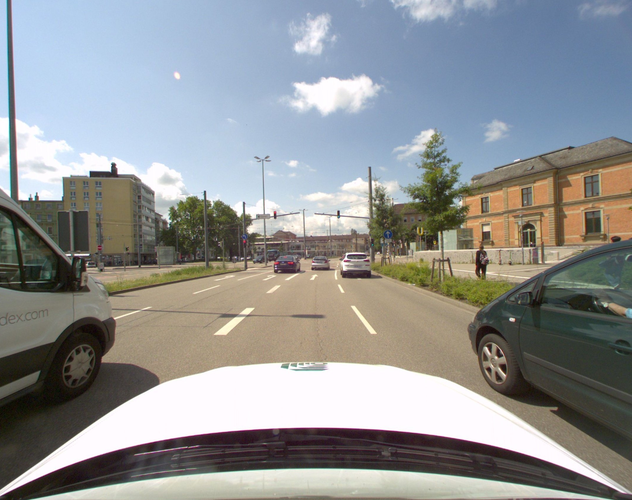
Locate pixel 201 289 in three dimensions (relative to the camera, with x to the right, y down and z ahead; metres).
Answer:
(-5.18, 1.76, 12.51)

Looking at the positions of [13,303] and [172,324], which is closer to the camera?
[13,303]

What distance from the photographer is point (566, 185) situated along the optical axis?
1455 inches

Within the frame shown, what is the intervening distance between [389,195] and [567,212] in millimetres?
28307

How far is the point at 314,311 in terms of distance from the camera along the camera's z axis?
25.7 ft

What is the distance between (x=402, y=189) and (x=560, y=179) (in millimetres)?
36881

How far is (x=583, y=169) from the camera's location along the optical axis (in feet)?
116

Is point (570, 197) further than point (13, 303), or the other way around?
point (570, 197)

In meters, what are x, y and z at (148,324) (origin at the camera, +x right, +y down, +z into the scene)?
(-3.80, 1.65, 6.23)

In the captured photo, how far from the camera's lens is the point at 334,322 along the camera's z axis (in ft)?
21.1

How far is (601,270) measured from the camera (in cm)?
229

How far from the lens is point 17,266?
2.41m

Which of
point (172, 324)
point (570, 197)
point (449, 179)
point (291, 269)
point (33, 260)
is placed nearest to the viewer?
point (33, 260)

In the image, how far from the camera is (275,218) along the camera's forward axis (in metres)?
30.8

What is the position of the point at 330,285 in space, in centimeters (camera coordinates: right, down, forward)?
(67, 175, 1440)

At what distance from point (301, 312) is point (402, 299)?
395 centimetres

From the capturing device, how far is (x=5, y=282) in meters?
2.26

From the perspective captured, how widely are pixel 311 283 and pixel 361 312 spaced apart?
782cm

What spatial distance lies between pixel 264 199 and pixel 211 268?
58.6 feet

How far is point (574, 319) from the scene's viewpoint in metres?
2.46

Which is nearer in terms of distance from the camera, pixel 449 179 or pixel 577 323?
pixel 577 323

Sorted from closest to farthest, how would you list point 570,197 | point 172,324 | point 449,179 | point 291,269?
point 172,324 → point 449,179 → point 291,269 → point 570,197

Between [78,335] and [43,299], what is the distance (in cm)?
81
